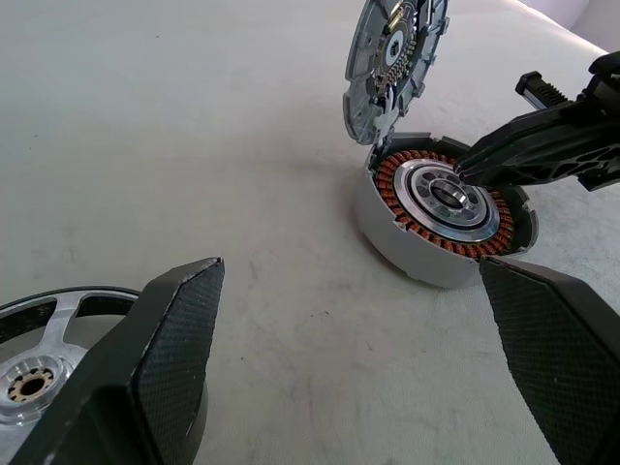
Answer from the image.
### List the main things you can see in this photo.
There is a motor-like housing with copper windings, a grey plate above it, a spoked metal part with a dark rim, a black gripper tool and two black gripper fingers on a pale surface.

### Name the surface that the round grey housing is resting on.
A pale, scuffed tabletop

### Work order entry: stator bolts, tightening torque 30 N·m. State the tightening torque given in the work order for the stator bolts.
The work order gives a tightening torque of 30 N·m.

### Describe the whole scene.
A pale, marked work surface holds what look like parts of an electric motor. A black tool reaches in from the right over an open round housing, while a grey plate stands tilted at the housing's edge. A spoked metal part sits at the lower left, partly hidden by one of the black fingers in the foreground.

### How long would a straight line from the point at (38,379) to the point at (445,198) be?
187 millimetres

